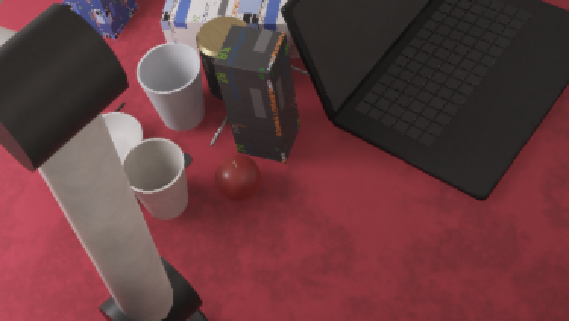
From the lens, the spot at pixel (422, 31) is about one hundred nineteen centimetres away.
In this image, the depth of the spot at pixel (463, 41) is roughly one hundred seventeen centimetres.
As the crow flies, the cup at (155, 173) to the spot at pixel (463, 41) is forty-six centimetres.
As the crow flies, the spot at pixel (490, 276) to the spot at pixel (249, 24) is forty-five centimetres.
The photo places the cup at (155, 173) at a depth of one hundred eight centimetres.
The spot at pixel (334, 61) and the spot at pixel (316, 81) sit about four centimetres from each other.
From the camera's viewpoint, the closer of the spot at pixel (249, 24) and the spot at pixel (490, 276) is the spot at pixel (490, 276).
